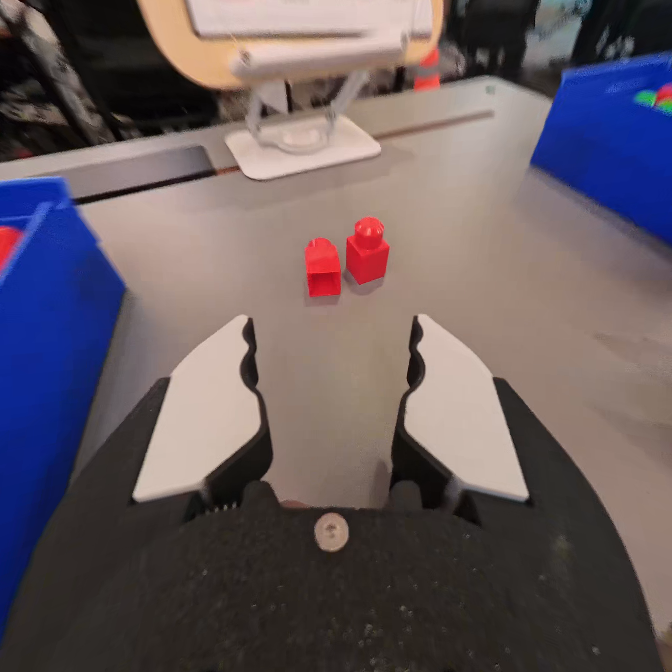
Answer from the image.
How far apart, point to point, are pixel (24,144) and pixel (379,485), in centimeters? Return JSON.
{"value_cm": 237.8}
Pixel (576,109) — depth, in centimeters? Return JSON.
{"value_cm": 35.3}
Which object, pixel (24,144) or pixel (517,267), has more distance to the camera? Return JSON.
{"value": "pixel (24,144)"}
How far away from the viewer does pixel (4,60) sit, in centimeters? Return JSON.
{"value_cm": 142.1}
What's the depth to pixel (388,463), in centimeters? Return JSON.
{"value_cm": 19.6}
